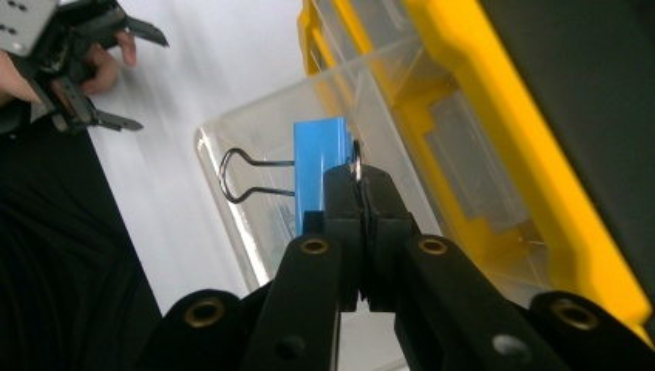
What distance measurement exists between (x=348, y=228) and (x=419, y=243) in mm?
17

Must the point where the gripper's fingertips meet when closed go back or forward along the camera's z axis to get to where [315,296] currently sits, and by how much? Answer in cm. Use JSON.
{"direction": "back", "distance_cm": 5.3}

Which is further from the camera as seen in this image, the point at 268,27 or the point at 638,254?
the point at 268,27

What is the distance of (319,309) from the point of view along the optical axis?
0.184ft

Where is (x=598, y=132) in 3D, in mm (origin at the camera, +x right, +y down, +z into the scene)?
(92, -18, 112)

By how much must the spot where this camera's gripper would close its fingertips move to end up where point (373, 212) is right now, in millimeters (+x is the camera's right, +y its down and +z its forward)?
(3, 0, -28)

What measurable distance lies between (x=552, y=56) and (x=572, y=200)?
0.163ft

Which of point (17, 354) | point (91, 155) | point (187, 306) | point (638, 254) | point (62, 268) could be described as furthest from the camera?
point (91, 155)

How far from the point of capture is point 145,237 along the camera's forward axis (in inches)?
16.30

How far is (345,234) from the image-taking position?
81 mm

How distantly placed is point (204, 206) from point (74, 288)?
0.211 m

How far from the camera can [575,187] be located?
0.366ft

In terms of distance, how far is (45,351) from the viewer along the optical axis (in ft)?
1.322

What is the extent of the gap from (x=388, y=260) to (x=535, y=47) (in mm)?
94

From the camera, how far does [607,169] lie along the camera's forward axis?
11.1cm

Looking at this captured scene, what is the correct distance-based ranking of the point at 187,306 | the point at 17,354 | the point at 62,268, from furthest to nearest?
1. the point at 62,268
2. the point at 17,354
3. the point at 187,306

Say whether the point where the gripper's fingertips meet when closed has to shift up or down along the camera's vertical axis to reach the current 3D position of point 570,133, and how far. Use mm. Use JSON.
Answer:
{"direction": "up", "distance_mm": 24}

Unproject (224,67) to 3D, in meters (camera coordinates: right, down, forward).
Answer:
(-0.135, -0.156, 0.443)

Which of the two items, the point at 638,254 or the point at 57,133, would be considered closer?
the point at 638,254

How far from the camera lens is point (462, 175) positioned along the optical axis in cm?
21.7

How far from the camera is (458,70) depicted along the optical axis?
12.7 centimetres

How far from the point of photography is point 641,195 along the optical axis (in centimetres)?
11.0

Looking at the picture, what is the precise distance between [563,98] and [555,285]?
69 mm

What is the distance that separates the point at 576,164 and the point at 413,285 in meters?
0.084

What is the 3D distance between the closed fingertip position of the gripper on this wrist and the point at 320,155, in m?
0.025

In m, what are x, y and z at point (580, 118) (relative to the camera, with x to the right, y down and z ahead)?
(0.086, -0.023, 0.113)

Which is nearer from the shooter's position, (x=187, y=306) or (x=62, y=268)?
(x=187, y=306)
